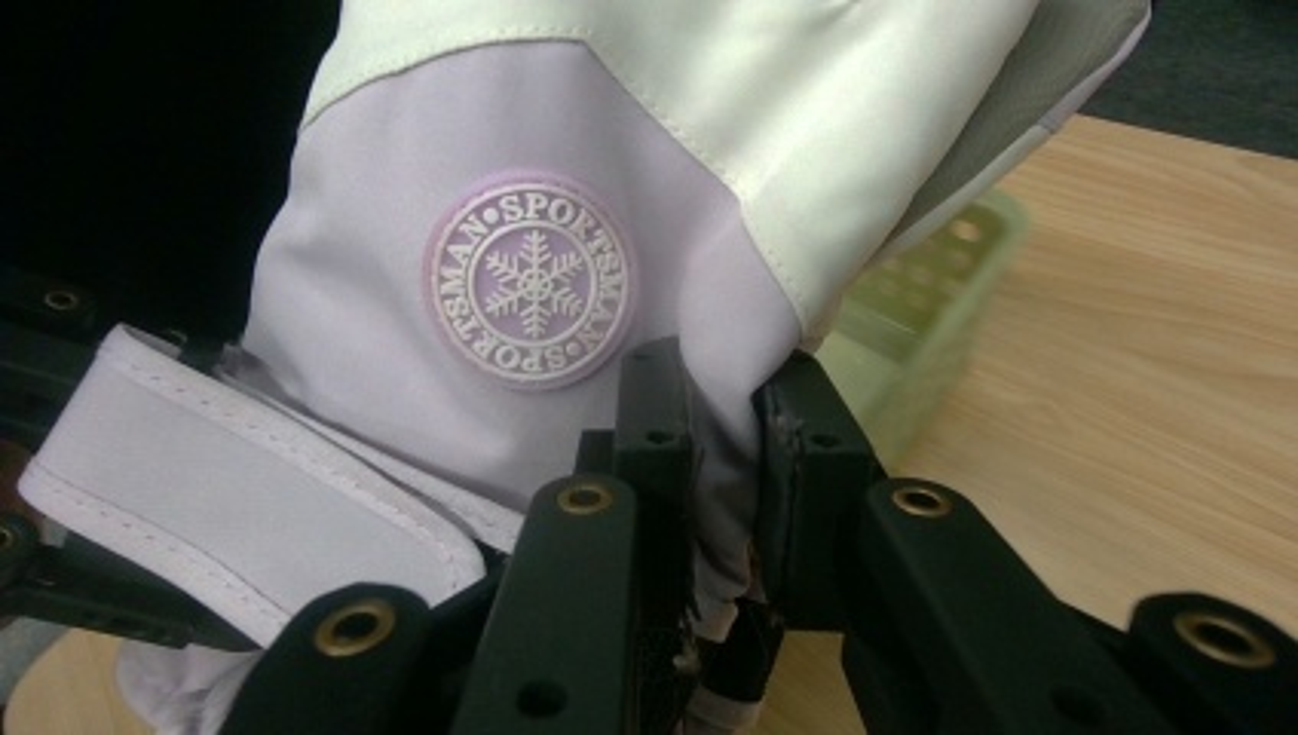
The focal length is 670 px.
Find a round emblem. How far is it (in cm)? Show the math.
Pixel: (528, 255)
Edges: (486, 190), (578, 374)
Span in pixels = sqrt((578 - 486)^2 + (374 - 190)^2) = 206 px
True span: about 2.8 cm
Depth = focal length * true span / span in pixels = 670 * 2.8 / 206 = 9.1 cm
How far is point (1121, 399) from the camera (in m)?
0.268
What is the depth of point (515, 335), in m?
0.094
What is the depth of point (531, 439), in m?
0.099
